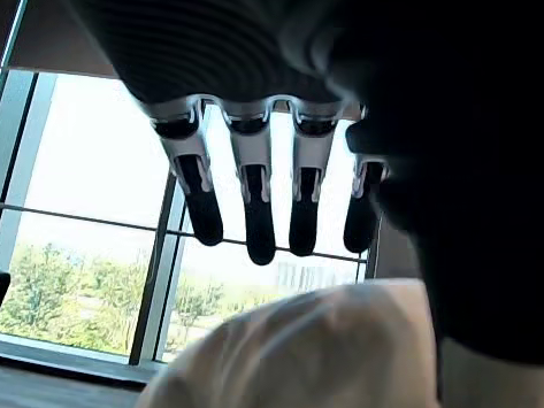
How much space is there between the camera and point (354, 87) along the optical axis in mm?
65

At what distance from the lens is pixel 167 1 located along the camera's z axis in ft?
0.219

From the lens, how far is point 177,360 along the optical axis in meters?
0.150

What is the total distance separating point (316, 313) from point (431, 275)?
2.47 inches

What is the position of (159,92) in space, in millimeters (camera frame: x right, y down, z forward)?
(-28, -27, 88)

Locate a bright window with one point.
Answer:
[100,243]

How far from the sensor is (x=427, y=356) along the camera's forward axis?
11.5cm

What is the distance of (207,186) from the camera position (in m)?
0.149

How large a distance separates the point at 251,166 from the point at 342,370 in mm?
85

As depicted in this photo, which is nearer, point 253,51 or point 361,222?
point 253,51

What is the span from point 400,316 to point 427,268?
5.4cm

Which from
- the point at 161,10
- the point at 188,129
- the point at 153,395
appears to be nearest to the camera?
the point at 161,10

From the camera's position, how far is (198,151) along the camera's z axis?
0.127 meters

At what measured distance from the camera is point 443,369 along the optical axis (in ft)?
0.278

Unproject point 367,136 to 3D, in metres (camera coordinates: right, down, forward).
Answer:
(0.020, -0.014, 0.074)

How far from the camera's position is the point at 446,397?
8.5cm

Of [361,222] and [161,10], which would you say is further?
[361,222]

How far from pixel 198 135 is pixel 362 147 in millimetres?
61
